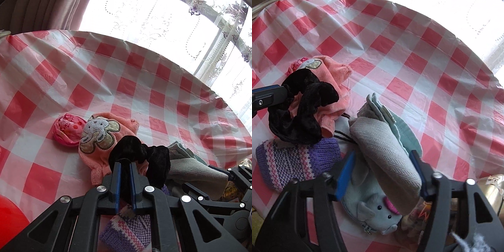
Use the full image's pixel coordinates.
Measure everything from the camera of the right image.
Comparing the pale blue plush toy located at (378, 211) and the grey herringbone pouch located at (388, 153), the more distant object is the pale blue plush toy.
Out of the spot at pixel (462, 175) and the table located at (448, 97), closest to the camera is the spot at pixel (462, 175).
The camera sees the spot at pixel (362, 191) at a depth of 0.132 metres.
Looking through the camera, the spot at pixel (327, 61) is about 0.155 metres away.
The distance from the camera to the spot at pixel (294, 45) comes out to 0.196 metres.
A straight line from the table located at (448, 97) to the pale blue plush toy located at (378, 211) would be 0.325 metres long.
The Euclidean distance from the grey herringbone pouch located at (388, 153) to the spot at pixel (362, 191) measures 0.077 metres.
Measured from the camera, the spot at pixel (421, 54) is 0.289 metres away.
